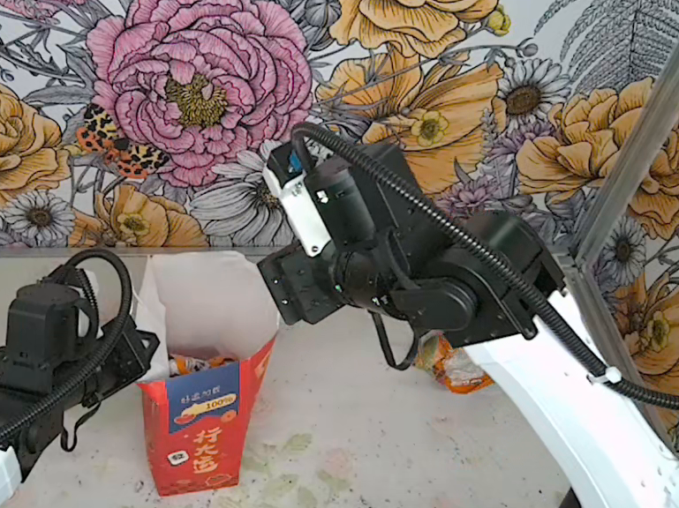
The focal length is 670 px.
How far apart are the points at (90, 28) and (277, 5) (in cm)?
26.7
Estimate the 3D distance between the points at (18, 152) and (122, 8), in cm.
31.0
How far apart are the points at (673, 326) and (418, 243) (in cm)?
80.8
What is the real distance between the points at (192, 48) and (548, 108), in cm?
56.4
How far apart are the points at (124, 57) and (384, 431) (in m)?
0.678
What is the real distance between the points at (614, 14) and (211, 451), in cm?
82.5
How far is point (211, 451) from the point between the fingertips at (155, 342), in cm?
16.4
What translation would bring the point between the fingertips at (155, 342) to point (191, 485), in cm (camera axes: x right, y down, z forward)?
3.5, 19.6, 9.8
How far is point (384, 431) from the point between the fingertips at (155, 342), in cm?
40.5
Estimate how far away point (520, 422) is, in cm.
101.0
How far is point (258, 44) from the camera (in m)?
0.976
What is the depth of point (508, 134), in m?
1.091
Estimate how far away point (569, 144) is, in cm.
110.8
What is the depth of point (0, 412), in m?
0.556
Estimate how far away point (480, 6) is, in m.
0.936
